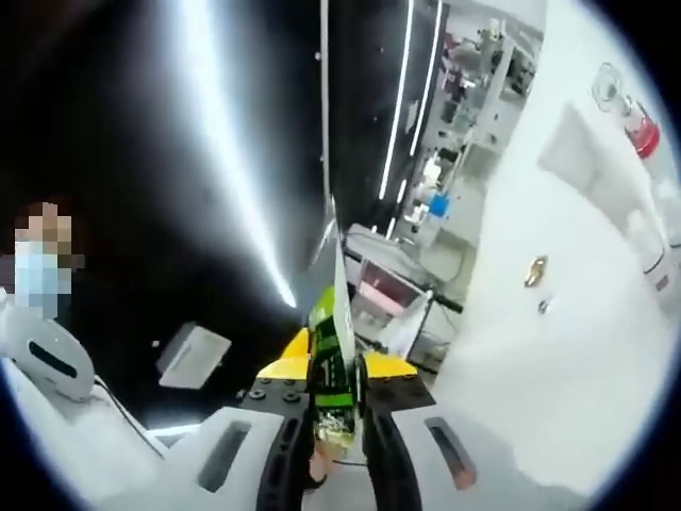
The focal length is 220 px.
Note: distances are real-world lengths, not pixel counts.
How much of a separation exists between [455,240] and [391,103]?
283.9 centimetres

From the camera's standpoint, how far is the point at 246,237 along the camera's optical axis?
250.3cm

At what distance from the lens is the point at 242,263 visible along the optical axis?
102.62 inches

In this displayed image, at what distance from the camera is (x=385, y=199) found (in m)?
5.230

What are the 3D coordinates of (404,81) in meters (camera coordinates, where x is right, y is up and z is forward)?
(1.338, 3.447, 3.293)

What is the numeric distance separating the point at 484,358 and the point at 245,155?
8.116ft

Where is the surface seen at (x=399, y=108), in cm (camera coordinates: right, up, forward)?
(126.5, 299.9, 370.7)

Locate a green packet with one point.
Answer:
(330,346)

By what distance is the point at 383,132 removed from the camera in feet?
12.936

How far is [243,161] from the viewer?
2.073 meters

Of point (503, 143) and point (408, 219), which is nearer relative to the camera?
point (503, 143)

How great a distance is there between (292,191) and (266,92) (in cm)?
136.2

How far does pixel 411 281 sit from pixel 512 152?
72.1 centimetres

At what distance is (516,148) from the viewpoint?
2.002 ft

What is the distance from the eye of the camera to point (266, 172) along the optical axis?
2.410m

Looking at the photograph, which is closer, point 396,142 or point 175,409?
point 175,409

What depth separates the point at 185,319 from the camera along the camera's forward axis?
2197 mm

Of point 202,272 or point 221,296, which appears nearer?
point 202,272
